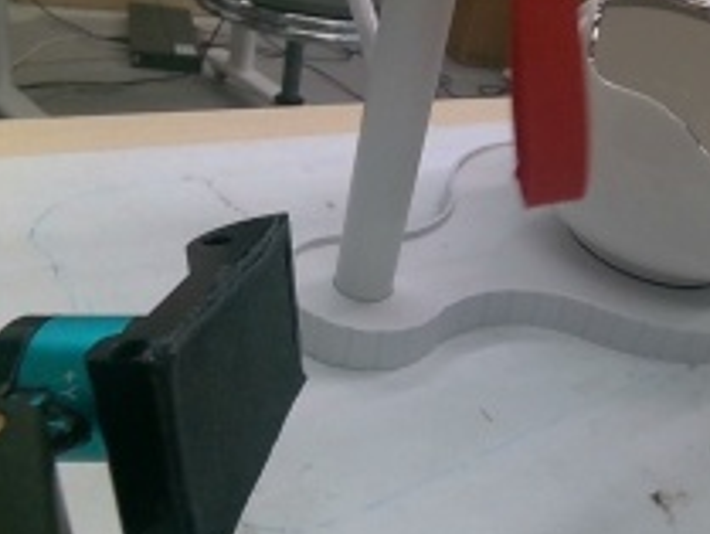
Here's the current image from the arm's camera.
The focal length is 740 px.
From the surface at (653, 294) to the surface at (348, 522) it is 6.4 inches.
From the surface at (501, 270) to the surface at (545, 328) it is 1.1 inches.
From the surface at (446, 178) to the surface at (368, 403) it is 5.8 inches.
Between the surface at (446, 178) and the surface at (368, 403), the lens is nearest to the surface at (368, 403).
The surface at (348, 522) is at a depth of 7.6 inches.
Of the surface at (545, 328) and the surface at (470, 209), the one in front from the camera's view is the surface at (545, 328).
